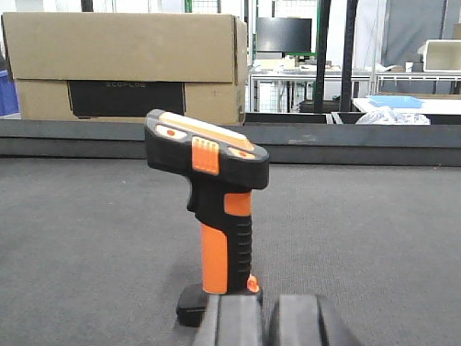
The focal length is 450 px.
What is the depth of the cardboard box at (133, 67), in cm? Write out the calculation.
Real span ≈ 49.9 cm
Edge pixels: (9, 66), (246, 69)
Apparent span = √((246 - 9)² + (69 - 66)²) = 237 px
Depth = focal length · real span / apparent span = 450 · 49.9 / 237 = 94.7 cm
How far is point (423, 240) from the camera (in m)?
0.598
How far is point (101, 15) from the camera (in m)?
0.919
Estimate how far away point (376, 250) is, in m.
0.570
